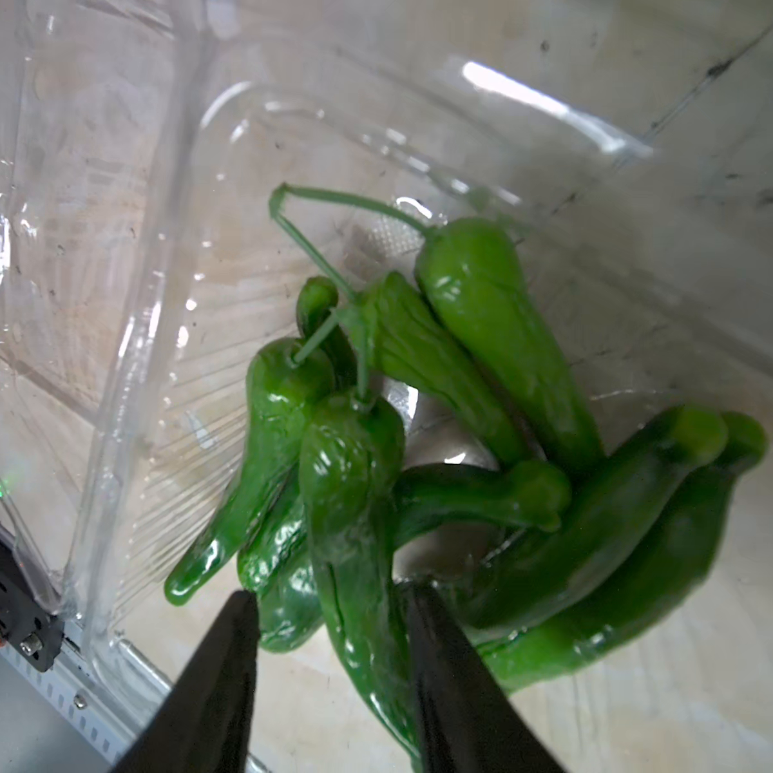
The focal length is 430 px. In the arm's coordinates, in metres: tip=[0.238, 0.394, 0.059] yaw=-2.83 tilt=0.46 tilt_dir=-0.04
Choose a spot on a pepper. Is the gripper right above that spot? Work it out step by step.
Pepper: at (665, 570)
Spot straight below the gripper: (337, 610)
Offset right in the picture ≈ 0.063 m
Offset up in the picture ≈ 0.016 m
Picture right, in the arm's axes = (cos(yaw), sin(yaw)) = (cos(-2.83), sin(-2.83)) = (-0.952, -0.307)
Picture up, in the arm's axes = (-sin(yaw), cos(yaw)) = (0.307, -0.952)
Move = offset right * picture right + offset up * picture up = 0.063 * (-0.952, -0.307) + 0.016 * (0.307, -0.952) = (-0.055, -0.035) m
Target = tip + move = (0.238, 0.394) + (-0.055, -0.035) = (0.183, 0.359) m
Distance to move = sqrt((-0.055)^2 + (-0.035)^2) = 0.065 m
Lined up (within 0.02 m)? 0.065 >= 0.02, so no
